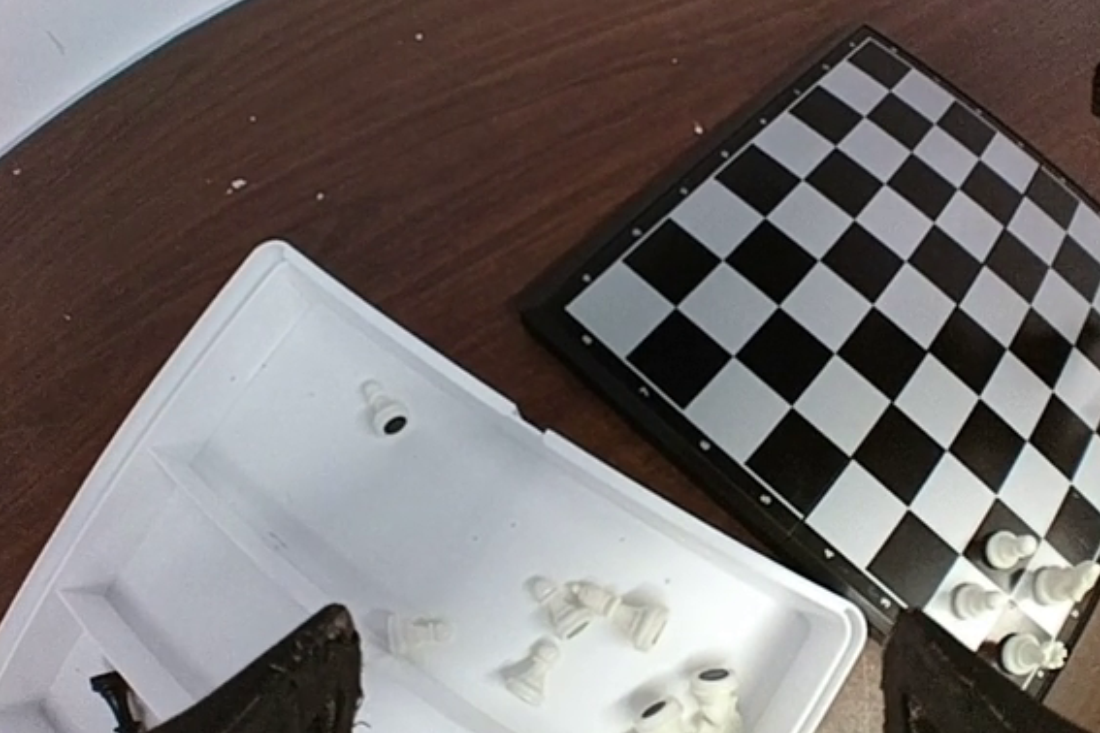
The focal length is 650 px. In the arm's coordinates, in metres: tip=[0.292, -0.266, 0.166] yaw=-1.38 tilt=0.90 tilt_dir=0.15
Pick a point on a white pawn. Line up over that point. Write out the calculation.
White pawn: pixel (1007, 547)
Going straight down, the gripper lands at: (607, 634)
Gap right in the picture ≈ 0.162 m
Gap up in the picture ≈ 0.022 m
Picture right, in the arm's axes = (cos(yaw), sin(yaw)) = (cos(-1.38), sin(-1.38)) = (0.190, -0.982)
Picture up, in the arm's axes = (-sin(yaw), cos(yaw)) = (0.982, 0.190)
Move = gap right × picture right + gap up × picture up = 0.162 × (0.190, -0.982) + 0.022 × (0.982, 0.190) = (0.052, -0.155) m
Goal = tip + move = (0.292, -0.266) + (0.052, -0.155) = (0.344, -0.421) m
Distance to move = √(0.052² + (-0.155)²) = 0.163 m
Lined up already (within 0.02 m)? 0.163 ≥ 0.02, so no
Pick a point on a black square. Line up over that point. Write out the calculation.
Black square: pixel (679, 357)
Going straight down, the gripper lands at: (607, 634)
Gap right in the picture ≈ 0.028 m
Gap up in the picture ≈ 0.109 m
Picture right, in the arm's axes = (cos(yaw), sin(yaw)) = (cos(-1.38), sin(-1.38)) = (0.190, -0.982)
Picture up, in the arm's axes = (-sin(yaw), cos(yaw)) = (0.982, 0.190)
Move = gap right × picture right + gap up × picture up = 0.028 × (0.190, -0.982) + 0.109 × (0.982, 0.190) = (0.112, -0.007) m
Goal = tip + move = (0.292, -0.266) + (0.112, -0.007) = (0.404, -0.273) m
Distance to move = √(0.112² + (-0.007)²) = 0.112 m
Lined up already (within 0.02 m)? 0.112 ≥ 0.02, so no
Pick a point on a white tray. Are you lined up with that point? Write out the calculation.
White tray: pixel (247, 503)
Going straight down, the gripper lands at: (607, 634)
Gap right in the picture ≈ -0.154 m
Gap up in the picture ≈ 0.041 m
Picture right, in the arm's axes = (cos(yaw), sin(yaw)) = (cos(-1.38), sin(-1.38)) = (0.190, -0.982)
Picture up, in the arm's axes = (-sin(yaw), cos(yaw)) = (0.982, 0.190)
Move = gap right × picture right + gap up × picture up = -0.154 × (0.190, -0.982) + 0.041 × (0.982, 0.190) = (0.011, 0.159) m
Goal = tip + move = (0.292, -0.266) + (0.011, 0.159) = (0.303, -0.107) m
Distance to move = √(0.011² + 0.159²) = 0.159 m
Lined up (within 0.02 m)? 0.159 ≥ 0.02, so no
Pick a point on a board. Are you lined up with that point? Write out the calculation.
Board: pixel (864, 313)
Going straight down, the gripper lands at: (607, 634)
Gap right in the picture ≈ 0.111 m
Gap up in the picture ≈ 0.130 m
Picture right, in the arm's axes = (cos(yaw), sin(yaw)) = (cos(-1.38), sin(-1.38)) = (0.190, -0.982)
Picture up, in the arm's axes = (-sin(yaw), cos(yaw)) = (0.982, 0.190)
Move = gap right × picture right + gap up × picture up = 0.111 × (0.190, -0.982) + 0.130 × (0.982, 0.190) = (0.149, -0.084) m
Goal = tip + move = (0.292, -0.266) + (0.149, -0.084) = (0.441, -0.350) m
Distance to move = √(0.149² + (-0.084)²) = 0.171 m
Lined up (within 0.02 m)? 0.171 ≥ 0.02, so no
